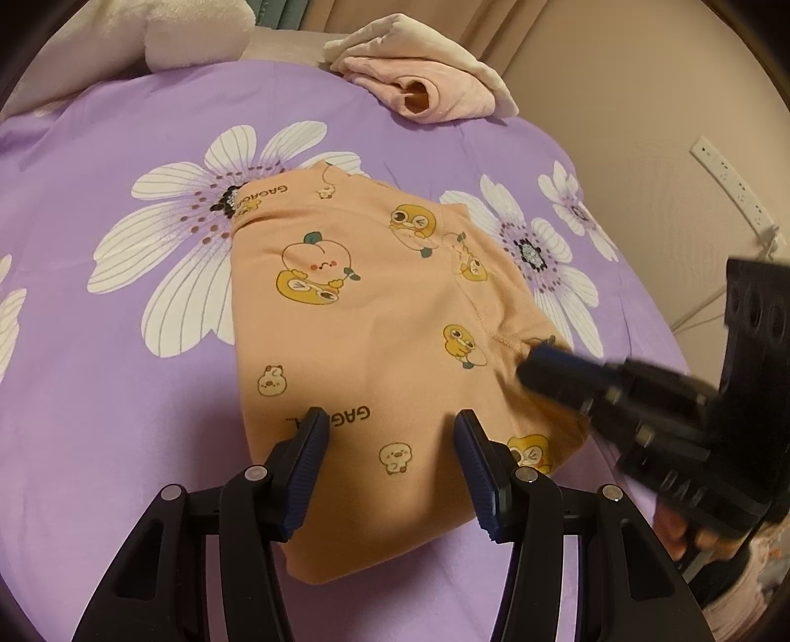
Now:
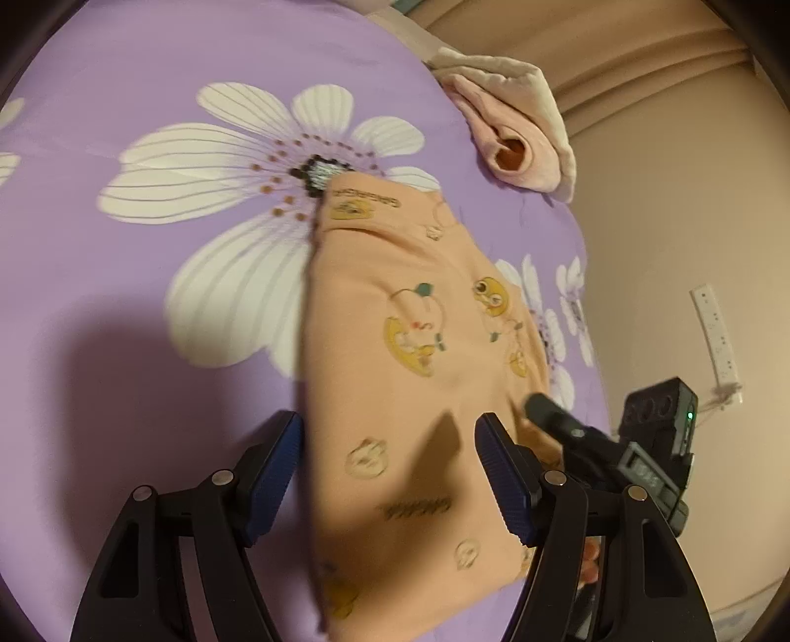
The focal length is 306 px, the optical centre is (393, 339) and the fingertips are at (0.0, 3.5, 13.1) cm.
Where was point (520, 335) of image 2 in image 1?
[467, 245]
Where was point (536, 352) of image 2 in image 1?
[495, 255]
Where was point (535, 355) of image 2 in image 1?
[495, 259]
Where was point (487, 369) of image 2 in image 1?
[427, 283]
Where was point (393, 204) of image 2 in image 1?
[281, 190]
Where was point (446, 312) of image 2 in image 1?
[348, 247]
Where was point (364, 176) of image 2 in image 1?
[258, 182]
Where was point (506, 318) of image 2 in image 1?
[442, 233]
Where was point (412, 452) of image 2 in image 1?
[317, 366]
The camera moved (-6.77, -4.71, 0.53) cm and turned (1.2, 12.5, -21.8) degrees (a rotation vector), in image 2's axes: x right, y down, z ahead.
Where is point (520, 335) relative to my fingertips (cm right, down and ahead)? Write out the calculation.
In image 1: (467, 245)
Lens distortion: small
With the camera's turn undone = (467, 245) rotated by (-1.2, -12.5, 21.8) degrees = (427, 276)
Parallax in x = 427 - 520 = -93 px
Pixels from centre = 427 - 393 = 34 px
Depth = (focal length * move right - pixels from centre * move ahead) / parallax = (306 * (-6.77) - 34 * 0.53) / (-93) = (-2071.62 - 18.02) / (-93) = -2089.64 / (-93) = 22.5 cm
Right of the camera: about 9.9 cm
Down from the camera: about -0.3 cm
From the fingertips = (right, down, depth) - fingertips = (9.9, -0.3, 22.5) - (0.0, 3.5, 13.1) = (9.9, -3.8, 9.4) cm
Would the fingertips close on that exact spot? no
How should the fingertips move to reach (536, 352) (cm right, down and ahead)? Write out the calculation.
In image 1: (495, 255)
Lens distortion: small
With the camera's turn undone = (495, 255) rotated by (-1.2, -12.5, 21.8) degrees = (447, 295)
Parallax in x = 447 - 536 = -89 px
Pixels from centre = 447 - 393 = 54 px
Depth = (focal length * move right - pixels from centre * move ahead) / parallax = (306 * (-6.77) - 54 * 0.53) / (-89) = (-2071.62 - 28.62) / (-89) = -2100.24 / (-89) = 23.6 cm
Right of the camera: about 12.0 cm
Down from the camera: about 1.1 cm
From the fingertips = (right, down, depth) - fingertips = (12.0, 1.1, 23.6) - (0.0, 3.5, 13.1) = (12.0, -2.4, 10.5) cm
Would the fingertips close on that exact spot? no
